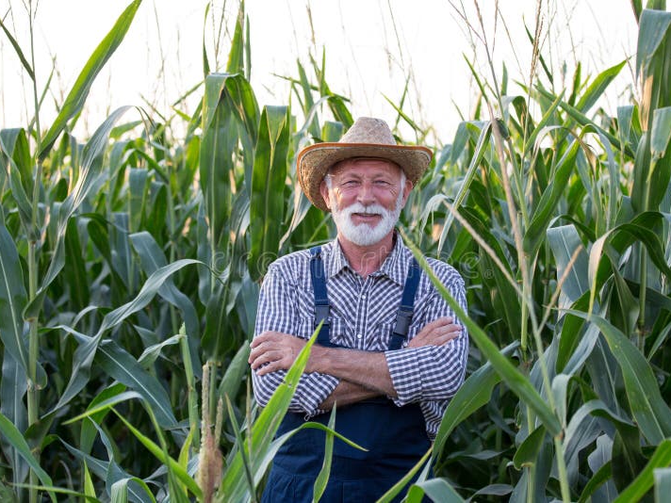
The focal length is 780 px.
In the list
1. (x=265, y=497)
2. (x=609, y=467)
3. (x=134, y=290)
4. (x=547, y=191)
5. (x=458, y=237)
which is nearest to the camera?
(x=609, y=467)

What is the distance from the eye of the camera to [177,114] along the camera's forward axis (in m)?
3.58

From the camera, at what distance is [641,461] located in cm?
157

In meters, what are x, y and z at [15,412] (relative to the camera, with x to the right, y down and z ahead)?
(-0.93, 0.47, 2.29)

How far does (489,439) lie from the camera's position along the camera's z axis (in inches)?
112

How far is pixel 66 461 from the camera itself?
10.2ft

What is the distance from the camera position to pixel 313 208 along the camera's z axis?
294 cm

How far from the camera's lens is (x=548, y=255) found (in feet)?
8.09

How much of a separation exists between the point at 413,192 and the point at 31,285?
1.43 meters

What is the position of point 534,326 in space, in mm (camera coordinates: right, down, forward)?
(278, 104, 1084)

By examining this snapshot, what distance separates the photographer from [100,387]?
10.8 feet

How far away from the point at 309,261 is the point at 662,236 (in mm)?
957

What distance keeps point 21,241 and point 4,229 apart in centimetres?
96

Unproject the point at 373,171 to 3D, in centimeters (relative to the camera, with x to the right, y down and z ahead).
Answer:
(11, -23, 230)

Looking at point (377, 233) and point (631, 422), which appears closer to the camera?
point (631, 422)

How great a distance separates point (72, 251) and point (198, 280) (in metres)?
0.49

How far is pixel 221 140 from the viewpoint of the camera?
2.41 meters

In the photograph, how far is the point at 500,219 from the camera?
2.87m

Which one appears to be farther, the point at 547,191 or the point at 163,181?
the point at 163,181

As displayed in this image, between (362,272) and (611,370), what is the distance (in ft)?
2.59

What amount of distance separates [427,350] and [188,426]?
85 cm

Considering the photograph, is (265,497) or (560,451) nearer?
(560,451)

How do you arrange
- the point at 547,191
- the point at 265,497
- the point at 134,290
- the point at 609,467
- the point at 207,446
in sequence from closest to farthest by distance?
the point at 207,446 < the point at 609,467 < the point at 547,191 < the point at 265,497 < the point at 134,290
